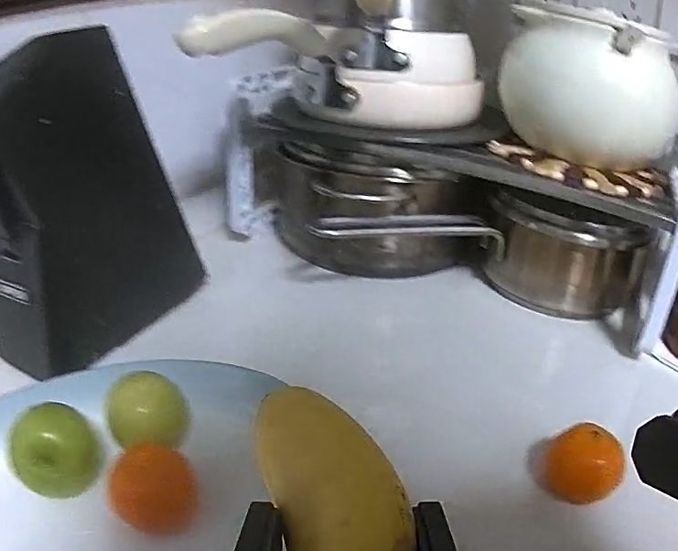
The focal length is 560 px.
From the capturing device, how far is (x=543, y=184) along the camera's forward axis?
0.40 meters

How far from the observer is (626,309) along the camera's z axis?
492 mm

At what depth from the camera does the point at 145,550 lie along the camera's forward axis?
0.24m

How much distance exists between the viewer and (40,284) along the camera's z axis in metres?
0.32

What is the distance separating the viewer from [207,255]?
0.54m

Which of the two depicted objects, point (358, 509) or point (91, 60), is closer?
point (358, 509)

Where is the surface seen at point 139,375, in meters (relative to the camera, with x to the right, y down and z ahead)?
(-0.111, 0.053, 0.296)

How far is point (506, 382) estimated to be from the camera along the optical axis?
15.20 inches

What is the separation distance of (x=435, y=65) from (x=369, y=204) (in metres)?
0.13

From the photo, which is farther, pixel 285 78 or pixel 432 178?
pixel 285 78

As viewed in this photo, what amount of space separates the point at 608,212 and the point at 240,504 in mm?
319

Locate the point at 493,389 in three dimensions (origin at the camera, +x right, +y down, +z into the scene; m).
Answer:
(0.109, 0.078, 0.378)

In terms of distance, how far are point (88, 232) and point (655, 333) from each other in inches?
16.50

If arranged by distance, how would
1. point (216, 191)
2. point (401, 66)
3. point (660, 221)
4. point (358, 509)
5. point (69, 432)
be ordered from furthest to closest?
point (216, 191), point (401, 66), point (660, 221), point (69, 432), point (358, 509)

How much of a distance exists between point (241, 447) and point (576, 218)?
1.004ft

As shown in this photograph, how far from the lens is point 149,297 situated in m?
0.42

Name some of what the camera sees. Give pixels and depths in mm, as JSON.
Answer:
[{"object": "banana", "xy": [338, 542], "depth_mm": 96}]

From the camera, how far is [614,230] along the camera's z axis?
1.363 feet
